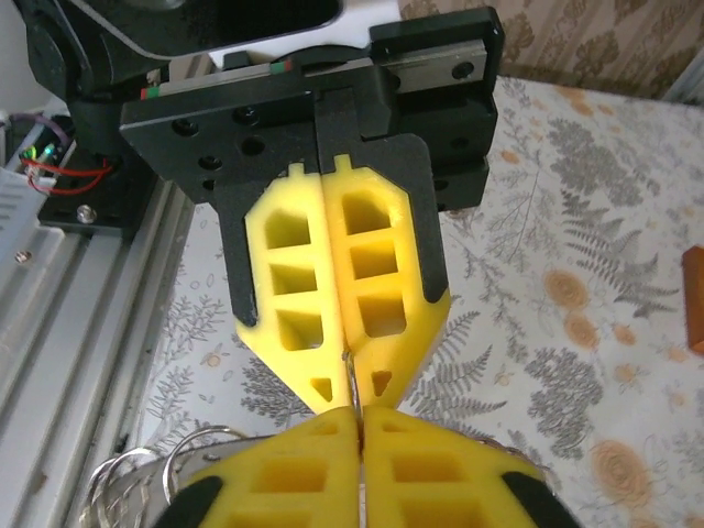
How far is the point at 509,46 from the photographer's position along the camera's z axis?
64.1 centimetres

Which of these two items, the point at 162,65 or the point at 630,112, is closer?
the point at 162,65

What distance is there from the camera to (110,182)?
1.129 ft

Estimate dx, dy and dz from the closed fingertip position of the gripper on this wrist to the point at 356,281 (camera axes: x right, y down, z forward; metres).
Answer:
(-0.001, -0.032, 0.008)

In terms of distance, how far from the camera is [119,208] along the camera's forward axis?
1.085 ft

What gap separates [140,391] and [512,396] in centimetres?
25.1

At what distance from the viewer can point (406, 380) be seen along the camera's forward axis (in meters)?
0.100

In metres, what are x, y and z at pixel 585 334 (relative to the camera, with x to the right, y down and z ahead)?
(0.188, 0.058, 0.347)

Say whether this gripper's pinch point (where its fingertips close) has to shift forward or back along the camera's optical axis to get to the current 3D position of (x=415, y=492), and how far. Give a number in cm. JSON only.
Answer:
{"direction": "back", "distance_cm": 3.4}

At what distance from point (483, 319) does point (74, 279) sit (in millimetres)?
304

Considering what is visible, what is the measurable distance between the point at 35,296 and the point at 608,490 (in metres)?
0.400

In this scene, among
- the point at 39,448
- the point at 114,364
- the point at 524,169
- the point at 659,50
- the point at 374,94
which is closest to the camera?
the point at 374,94

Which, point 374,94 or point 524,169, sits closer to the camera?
point 374,94

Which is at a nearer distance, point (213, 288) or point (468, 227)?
point (213, 288)

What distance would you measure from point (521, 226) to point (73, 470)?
1.293 ft

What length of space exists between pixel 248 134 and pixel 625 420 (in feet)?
1.082

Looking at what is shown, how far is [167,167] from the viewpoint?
0.407ft

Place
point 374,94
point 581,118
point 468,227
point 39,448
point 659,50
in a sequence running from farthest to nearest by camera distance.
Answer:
point 659,50 > point 581,118 > point 468,227 > point 39,448 > point 374,94

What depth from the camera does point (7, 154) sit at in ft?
1.185

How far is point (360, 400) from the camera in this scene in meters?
0.098

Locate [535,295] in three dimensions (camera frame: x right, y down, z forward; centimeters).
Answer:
(15.3, 2.7, 36.3)

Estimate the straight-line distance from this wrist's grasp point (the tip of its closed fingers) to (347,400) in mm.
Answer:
7

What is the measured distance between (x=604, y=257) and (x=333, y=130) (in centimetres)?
38.6

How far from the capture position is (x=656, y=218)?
457 mm

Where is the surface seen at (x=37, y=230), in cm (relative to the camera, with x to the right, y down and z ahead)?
(-23.8, -2.5, 31.8)

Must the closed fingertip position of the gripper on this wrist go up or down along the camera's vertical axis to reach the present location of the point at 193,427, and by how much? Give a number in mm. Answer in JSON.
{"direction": "down", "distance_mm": 63}

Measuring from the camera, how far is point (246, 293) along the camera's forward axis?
0.342ft
